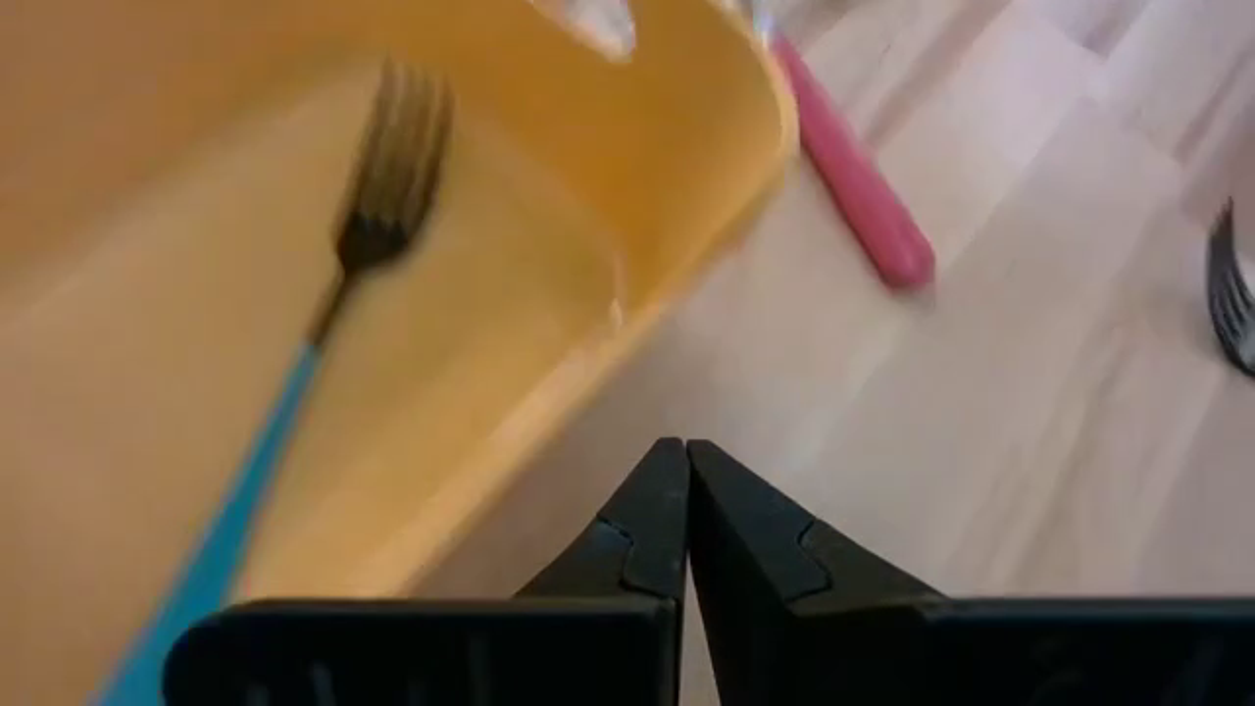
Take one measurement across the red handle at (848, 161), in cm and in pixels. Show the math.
Actual size ≈ 1.6 cm
Opposite edges: (821, 178), (863, 152)
Size in pixels = √((863 − 821)² + (178 − 152)²) = 49 px
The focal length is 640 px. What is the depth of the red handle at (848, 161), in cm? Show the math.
Distance = focal length × actual size ÷ size in pixels = 640 × 1.6 ÷ 49 = 20.9 cm
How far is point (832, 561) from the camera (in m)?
0.064
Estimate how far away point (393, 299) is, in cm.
17.1
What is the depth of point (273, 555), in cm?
14.7
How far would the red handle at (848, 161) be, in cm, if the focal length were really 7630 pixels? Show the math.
Distance = focal length × actual size ÷ size in pixels = 7630 × 1.6 ÷ 49 = 249.1 cm
